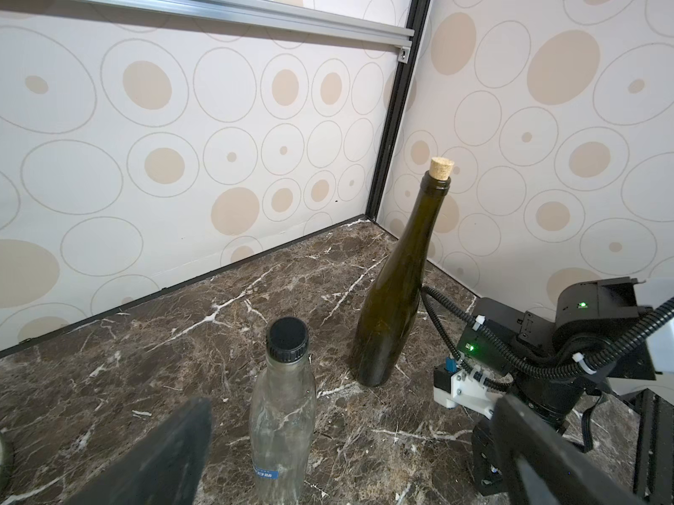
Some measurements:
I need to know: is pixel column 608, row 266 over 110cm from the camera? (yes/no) no
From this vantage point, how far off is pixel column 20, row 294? 43.9cm
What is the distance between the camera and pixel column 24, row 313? 45.2cm
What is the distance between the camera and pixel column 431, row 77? 65.3cm
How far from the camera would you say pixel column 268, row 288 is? 59.0cm
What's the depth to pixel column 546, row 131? 52.1cm
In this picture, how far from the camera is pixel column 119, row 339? 46.6cm
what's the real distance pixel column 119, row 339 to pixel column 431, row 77 78.9cm
